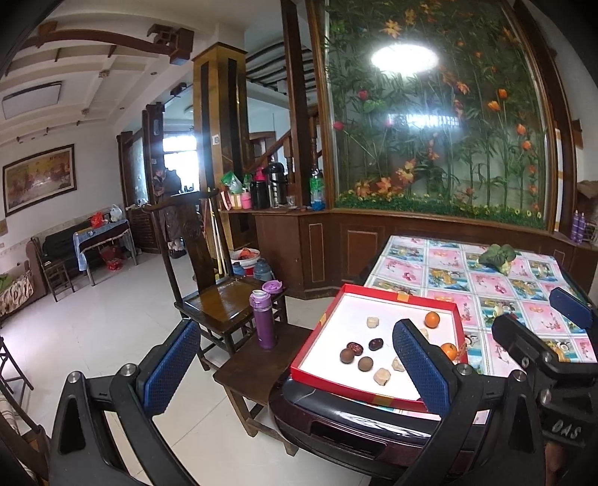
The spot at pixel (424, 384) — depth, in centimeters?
It's about 7.1 centimeters away.
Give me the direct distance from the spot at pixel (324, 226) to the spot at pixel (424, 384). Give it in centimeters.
Straight line: 169.2 centimeters.
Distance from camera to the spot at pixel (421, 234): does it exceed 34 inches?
yes
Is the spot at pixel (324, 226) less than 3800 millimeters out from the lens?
yes
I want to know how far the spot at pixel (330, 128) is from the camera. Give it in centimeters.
The spot at pixel (330, 128) sits about 152.9 centimeters away.
